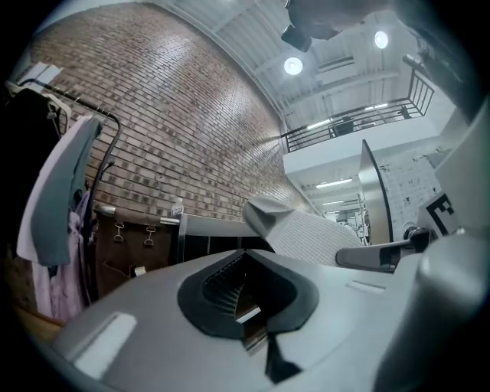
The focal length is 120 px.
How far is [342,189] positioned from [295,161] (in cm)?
296.5

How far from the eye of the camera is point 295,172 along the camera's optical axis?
291.3cm

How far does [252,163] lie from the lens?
1748 millimetres

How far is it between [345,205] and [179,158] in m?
6.41

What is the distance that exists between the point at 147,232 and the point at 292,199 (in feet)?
10.60

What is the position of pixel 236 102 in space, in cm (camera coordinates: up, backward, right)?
(165.0, -175.9, -13.7)

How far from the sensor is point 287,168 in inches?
118.63

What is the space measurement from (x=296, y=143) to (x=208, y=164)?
11.241 ft

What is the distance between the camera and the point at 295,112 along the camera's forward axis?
404.2cm

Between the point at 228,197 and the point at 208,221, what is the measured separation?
77.4 centimetres

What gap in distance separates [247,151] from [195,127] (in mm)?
873

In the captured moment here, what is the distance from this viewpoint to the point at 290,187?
10.201ft

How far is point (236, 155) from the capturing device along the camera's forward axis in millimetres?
1488

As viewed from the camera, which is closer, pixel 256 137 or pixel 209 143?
pixel 209 143

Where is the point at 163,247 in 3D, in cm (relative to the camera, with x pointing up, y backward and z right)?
(-19.4, -34.8, -29.5)

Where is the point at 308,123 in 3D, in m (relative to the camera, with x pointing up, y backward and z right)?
(3.220, -4.364, 2.917)

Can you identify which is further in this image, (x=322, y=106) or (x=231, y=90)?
(x=322, y=106)

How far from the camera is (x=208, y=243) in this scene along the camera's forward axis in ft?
2.85

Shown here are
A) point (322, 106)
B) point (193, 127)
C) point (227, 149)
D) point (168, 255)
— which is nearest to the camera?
point (168, 255)

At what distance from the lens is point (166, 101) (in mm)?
789

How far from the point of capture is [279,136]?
3335 mm

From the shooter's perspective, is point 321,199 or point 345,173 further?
point 321,199

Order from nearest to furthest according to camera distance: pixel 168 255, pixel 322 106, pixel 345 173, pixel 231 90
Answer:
pixel 168 255, pixel 231 90, pixel 345 173, pixel 322 106
